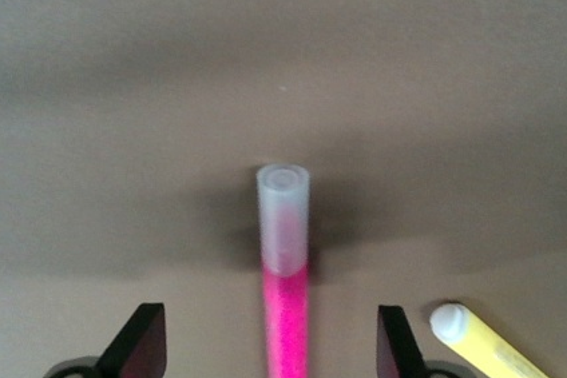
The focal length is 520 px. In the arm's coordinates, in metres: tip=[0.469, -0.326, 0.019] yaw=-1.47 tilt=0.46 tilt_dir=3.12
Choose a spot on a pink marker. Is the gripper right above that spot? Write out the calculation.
Pink marker: pixel (285, 341)
Going straight down, the gripper lands at: (275, 301)
Offset right in the image: about 0.003 m
Offset up in the image: about -0.022 m
Image right, in the arm's axes = (cos(yaw), sin(yaw)) = (cos(-1.47), sin(-1.47)) = (0.101, -0.995)
Image up, in the arm's axes = (-sin(yaw), cos(yaw)) = (0.995, 0.101)
Move = offset right * image right + offset up * image up = 0.003 * (0.101, -0.995) + (-0.022) * (0.995, 0.101) = (-0.022, -0.005) m
New position = tip + move = (0.469, -0.326) + (-0.022, -0.005) = (0.447, -0.331) m
Length of the move = sqrt((-0.022)^2 + (-0.005)^2) = 0.023 m
Lined up (within 0.02 m)? 0.023 >= 0.02, so no
